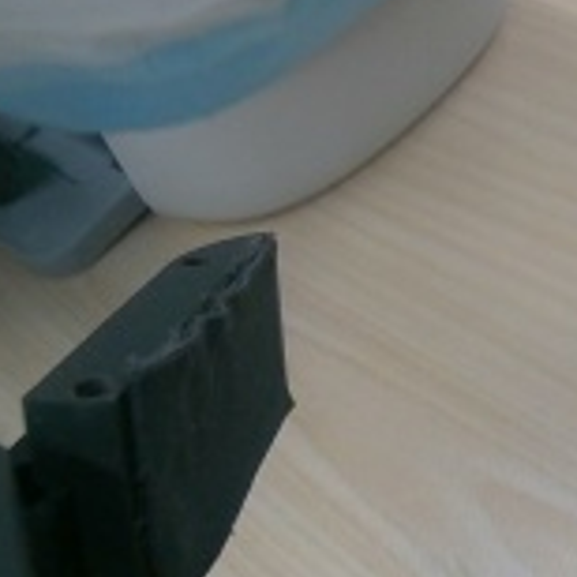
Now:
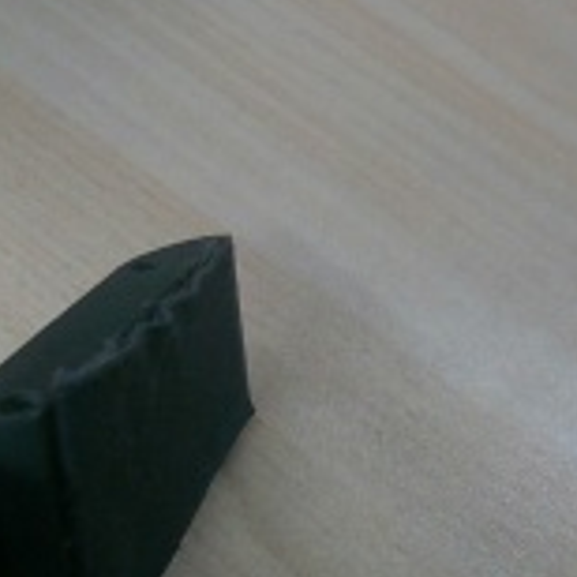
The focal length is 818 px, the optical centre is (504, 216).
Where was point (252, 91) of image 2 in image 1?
out of view
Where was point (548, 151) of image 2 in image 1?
out of view
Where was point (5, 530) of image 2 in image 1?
on the gripper
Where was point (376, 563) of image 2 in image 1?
out of view
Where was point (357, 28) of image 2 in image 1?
[333, 520]
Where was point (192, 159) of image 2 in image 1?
out of view
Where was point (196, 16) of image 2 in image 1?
hidden
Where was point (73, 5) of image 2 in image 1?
hidden
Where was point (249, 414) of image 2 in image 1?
on the gripper
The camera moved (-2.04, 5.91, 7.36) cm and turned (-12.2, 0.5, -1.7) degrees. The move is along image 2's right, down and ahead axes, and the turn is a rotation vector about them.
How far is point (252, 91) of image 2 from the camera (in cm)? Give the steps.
In image 1: out of view, so can't triangulate
Estimated depth ≈ 12.4 cm
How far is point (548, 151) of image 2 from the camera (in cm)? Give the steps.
In image 1: out of view, so can't triangulate
Estimated depth ≈ 11.9 cm
